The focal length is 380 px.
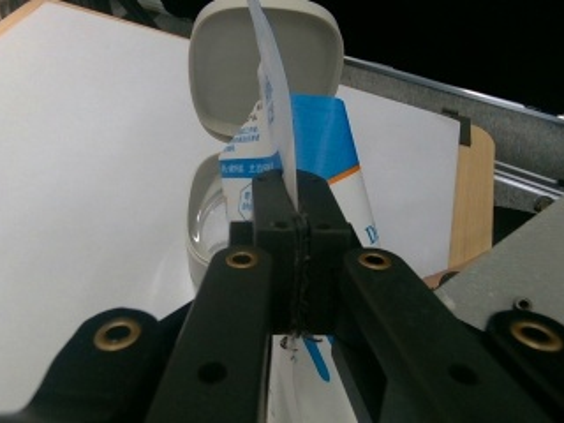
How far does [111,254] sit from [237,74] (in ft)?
0.564

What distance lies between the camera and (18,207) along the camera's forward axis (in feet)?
0.964

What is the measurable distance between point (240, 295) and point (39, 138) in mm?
352

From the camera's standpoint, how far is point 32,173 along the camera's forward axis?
1.026 feet

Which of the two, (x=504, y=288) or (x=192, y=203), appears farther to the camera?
(x=192, y=203)

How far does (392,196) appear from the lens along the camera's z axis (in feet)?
1.148

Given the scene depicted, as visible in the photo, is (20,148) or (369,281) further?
(20,148)

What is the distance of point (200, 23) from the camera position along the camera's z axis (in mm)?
167

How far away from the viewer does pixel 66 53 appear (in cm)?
40.2

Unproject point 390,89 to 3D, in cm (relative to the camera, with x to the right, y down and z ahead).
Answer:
(38.9, -44.2, 140.0)

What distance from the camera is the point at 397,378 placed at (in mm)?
57

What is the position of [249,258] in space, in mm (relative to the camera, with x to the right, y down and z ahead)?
(-7, 10, 80)

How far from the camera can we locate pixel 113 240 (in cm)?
28.9

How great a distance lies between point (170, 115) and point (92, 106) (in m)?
0.076

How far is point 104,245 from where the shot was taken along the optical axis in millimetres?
286

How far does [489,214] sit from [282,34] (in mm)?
283

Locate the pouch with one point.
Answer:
(286, 133)

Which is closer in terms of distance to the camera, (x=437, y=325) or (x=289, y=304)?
(x=437, y=325)
